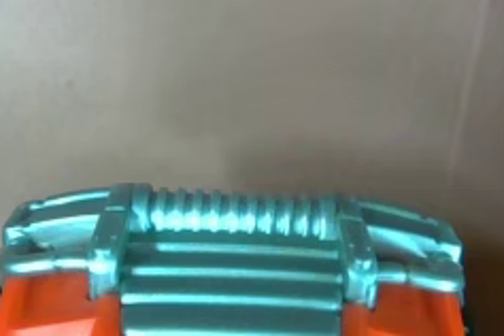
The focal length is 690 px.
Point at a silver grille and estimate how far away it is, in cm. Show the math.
Position in the image: (232, 290)
Edges: (3, 255), (461, 279)
Apparent size = sqrt((461 - 3)^2 + (279 - 255)^2) = 459 px
Physical size ≈ 5.4 cm
Depth = focal length * physical size / apparent size = 690 * 5.4 / 459 = 8.1 cm
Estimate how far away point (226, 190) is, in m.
0.154
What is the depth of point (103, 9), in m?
0.141
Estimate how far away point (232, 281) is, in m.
0.076
